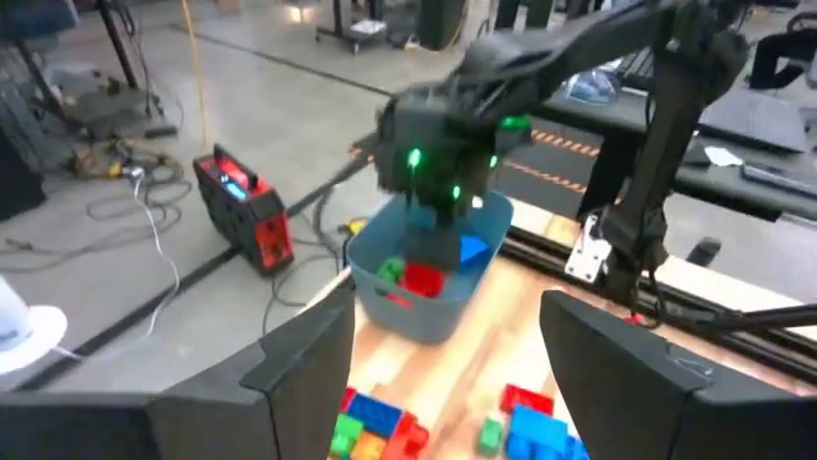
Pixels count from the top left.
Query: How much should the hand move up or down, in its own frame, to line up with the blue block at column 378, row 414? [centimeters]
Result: down 31.9 cm
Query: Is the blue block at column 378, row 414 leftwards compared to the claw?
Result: yes
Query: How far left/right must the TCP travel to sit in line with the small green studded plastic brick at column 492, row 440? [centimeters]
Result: right 8.1 cm
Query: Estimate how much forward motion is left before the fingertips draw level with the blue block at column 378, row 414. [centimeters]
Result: 29.6 cm
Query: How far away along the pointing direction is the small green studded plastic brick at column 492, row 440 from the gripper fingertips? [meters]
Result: 0.269 m
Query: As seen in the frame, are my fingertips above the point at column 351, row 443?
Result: yes
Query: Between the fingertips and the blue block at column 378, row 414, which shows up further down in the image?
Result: the blue block at column 378, row 414
